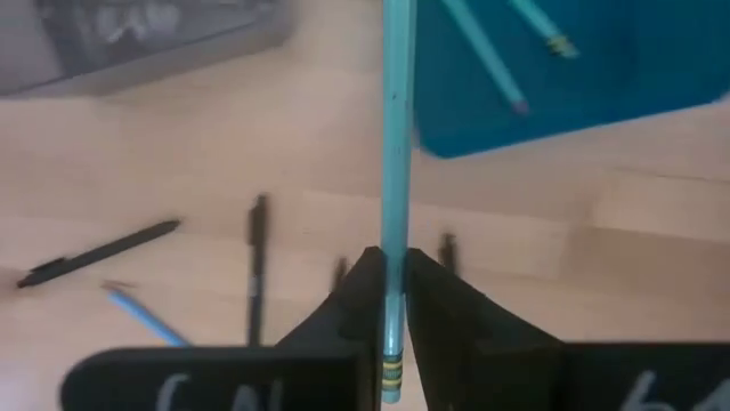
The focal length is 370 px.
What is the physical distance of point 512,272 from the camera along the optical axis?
0.984 ft

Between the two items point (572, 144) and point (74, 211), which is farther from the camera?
point (74, 211)

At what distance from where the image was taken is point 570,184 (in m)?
0.283

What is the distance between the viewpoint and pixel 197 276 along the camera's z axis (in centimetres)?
30.9

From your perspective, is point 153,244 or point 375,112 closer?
point 375,112

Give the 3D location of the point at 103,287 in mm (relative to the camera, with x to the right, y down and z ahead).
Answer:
(-221, 72, 314)

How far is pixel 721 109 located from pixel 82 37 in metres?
0.472

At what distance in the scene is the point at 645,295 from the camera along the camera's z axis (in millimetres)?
302

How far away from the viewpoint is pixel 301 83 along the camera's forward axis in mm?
273

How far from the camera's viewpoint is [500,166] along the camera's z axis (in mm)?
282

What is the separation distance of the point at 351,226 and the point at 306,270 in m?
0.053

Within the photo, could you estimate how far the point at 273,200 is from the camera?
0.293m

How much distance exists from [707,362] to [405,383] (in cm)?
32.3

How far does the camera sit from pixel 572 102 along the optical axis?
269 mm

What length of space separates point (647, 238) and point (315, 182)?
0.266m

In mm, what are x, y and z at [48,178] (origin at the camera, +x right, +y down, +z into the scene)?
(-252, -20, 295)

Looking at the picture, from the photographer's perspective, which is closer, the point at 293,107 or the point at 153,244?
the point at 293,107

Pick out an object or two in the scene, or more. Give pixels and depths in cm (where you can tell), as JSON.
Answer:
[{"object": "blue tray", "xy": [593, 69], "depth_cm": 26.4}, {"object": "long shaft", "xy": [395, 217]}, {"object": "light blue pencil", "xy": [395, 136]}]
